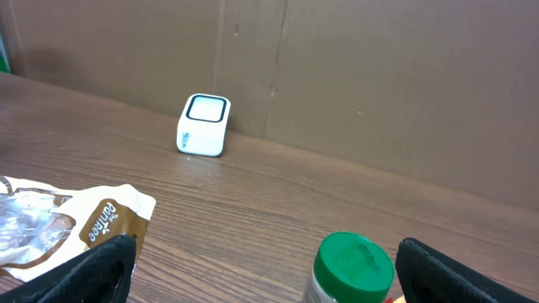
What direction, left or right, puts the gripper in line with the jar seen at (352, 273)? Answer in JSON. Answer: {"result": "right"}
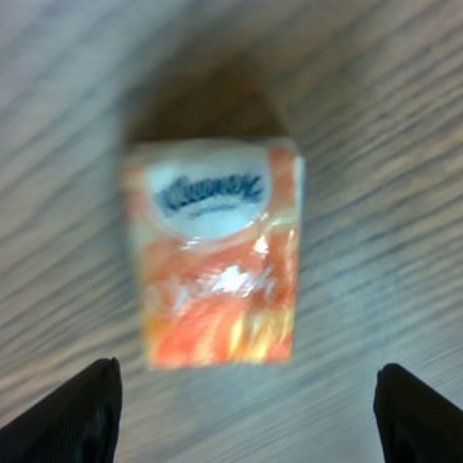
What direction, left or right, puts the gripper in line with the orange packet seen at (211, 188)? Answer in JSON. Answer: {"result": "left"}
